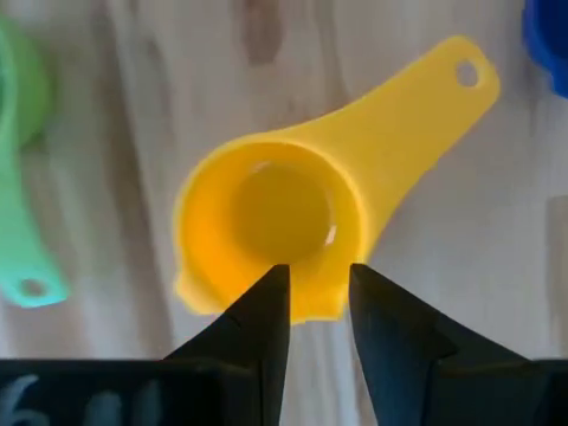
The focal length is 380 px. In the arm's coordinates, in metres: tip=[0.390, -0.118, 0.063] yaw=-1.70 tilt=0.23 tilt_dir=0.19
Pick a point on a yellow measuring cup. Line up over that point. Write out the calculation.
Yellow measuring cup: at (275, 225)
Where the gripper would land: (322, 239)
Offset right in the image ~ -0.022 m
Offset up in the image ~ 0.006 m
Image right, in the arm's axes = (cos(yaw), sin(yaw)) = (cos(-1.70), sin(-1.70)) = (-0.129, -0.992)
Image up, in the arm's axes = (-sin(yaw), cos(yaw)) = (0.992, -0.129)
Move = offset right * image right + offset up * image up = -0.022 * (-0.129, -0.992) + 0.006 * (0.992, -0.129) = (0.009, 0.021) m
Goal = tip + move = (0.390, -0.118) + (0.009, 0.021) = (0.399, -0.097) m
Distance to move = sqrt(0.009**2 + 0.021**2) = 0.023 m
Lined up to begin with (within 0.02 m)? 0.023 >= 0.02, so no
